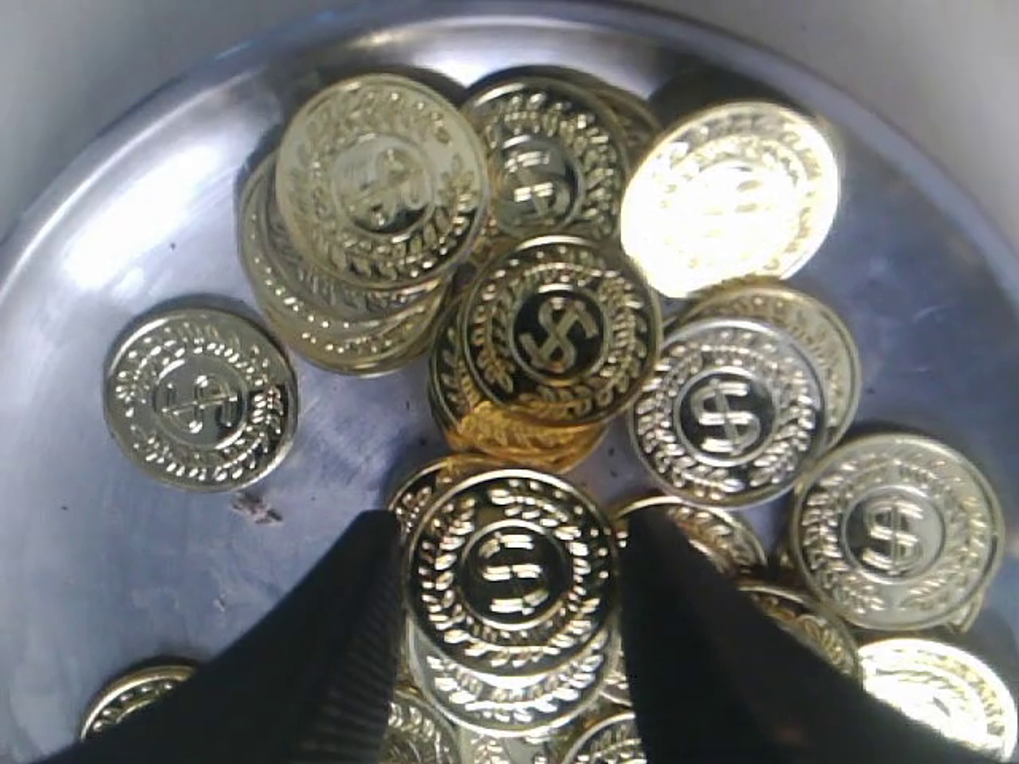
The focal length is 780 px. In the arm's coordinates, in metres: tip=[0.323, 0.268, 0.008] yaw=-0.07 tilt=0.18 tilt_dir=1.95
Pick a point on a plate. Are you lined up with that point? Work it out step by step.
Plate: at (124, 569)
Going straight down, the gripper lands at: (517, 571)
Error right in the image ≈ -0.074 m
Error up in the image ≈ -0.014 m
Image right, in the arm's axes = (cos(yaw), sin(yaw)) = (cos(-0.07), sin(-0.07)) = (0.998, -0.070)
Image up, in the arm's axes = (-sin(yaw), cos(yaw)) = (0.070, 0.998)
Move = error right × image right + error up × image up = -0.074 × (0.998, -0.070) + (-0.014) × (0.070, 0.998) = (-0.075, -0.009) m
Target = tip + move = (0.323, 0.268) + (-0.075, -0.009) = (0.248, 0.259) m
Distance to move = √((-0.075)² + (-0.009)²) = 0.076 m
Lined up (within 0.02 m)? 0.076 ≥ 0.02, so no
